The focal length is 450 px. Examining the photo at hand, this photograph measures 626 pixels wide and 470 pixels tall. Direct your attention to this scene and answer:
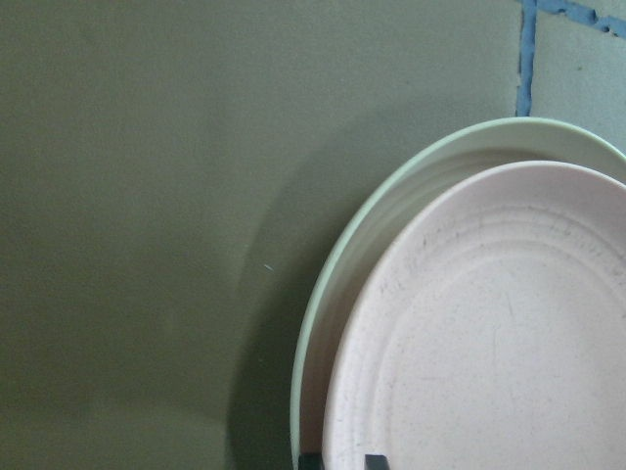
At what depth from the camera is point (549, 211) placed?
0.207 metres

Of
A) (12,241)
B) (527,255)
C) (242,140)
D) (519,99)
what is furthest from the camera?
(519,99)

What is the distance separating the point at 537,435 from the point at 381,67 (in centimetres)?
18.5

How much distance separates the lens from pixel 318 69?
19.9 centimetres

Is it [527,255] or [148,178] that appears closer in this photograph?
[148,178]

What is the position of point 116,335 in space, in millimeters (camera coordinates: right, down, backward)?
(-74, 37, -171)

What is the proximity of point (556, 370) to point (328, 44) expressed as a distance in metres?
0.185

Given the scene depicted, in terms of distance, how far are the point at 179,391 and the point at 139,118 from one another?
0.106 meters

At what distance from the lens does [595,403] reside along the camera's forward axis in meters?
0.221

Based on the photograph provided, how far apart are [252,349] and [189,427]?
1.53 inches

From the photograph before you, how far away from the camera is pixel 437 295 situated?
0.196 m

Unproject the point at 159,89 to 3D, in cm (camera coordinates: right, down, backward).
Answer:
(-5.9, -5.7, -17.5)

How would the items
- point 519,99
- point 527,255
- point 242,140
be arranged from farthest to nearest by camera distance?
point 519,99, point 527,255, point 242,140

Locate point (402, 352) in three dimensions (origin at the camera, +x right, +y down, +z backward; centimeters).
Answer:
(3.7, 4.8, -18.9)

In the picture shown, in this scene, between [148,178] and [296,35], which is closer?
[148,178]

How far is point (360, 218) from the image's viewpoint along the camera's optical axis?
0.634 ft

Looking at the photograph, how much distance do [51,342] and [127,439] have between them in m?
0.046

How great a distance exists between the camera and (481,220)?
19.6cm

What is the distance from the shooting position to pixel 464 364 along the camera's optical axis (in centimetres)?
20.0

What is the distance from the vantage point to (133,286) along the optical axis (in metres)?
0.173

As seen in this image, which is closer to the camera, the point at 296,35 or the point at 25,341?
the point at 25,341

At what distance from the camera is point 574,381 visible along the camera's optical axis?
0.719 ft

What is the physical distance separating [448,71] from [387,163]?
0.058 m
